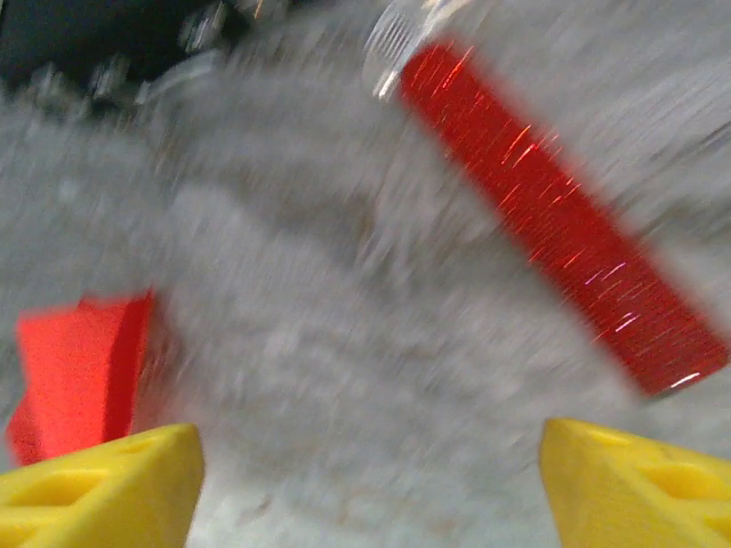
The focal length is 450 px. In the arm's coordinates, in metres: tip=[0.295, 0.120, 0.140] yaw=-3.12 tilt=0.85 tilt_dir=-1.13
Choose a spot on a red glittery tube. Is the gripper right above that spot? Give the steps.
Red glittery tube: pixel (664, 341)
Going straight down, the gripper lands at: (489, 428)
Error right in the picture ≈ 0.071 m
Error up in the picture ≈ 0.029 m
Picture right, in the arm's axes = (cos(yaw), sin(yaw)) = (cos(-3.12), sin(-3.12)) = (-1.000, -0.022)
Picture up, in the arm's axes = (-sin(yaw), cos(yaw)) = (0.022, -1.000)
Move = error right × picture right + error up × picture up = 0.071 × (-1.000, -0.022) + 0.029 × (0.022, -1.000) = (-0.070, -0.031) m
Target = tip + move = (0.295, 0.120) + (-0.070, -0.031) = (0.225, 0.089) m
Length of the move = √((-0.070)² + (-0.031)²) = 0.077 m
Lined up (within 0.02 m)? 0.077 ≥ 0.02, so no
